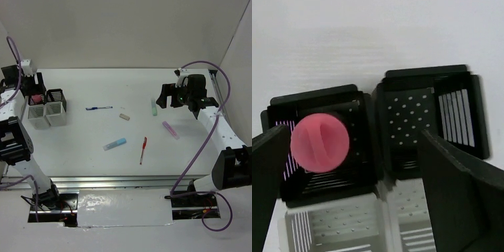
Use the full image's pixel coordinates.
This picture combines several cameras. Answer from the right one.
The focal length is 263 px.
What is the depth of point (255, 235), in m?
0.10
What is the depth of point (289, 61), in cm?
31.0
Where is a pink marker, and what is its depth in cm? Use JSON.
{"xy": [319, 142], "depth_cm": 17.4}
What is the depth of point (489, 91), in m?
0.32
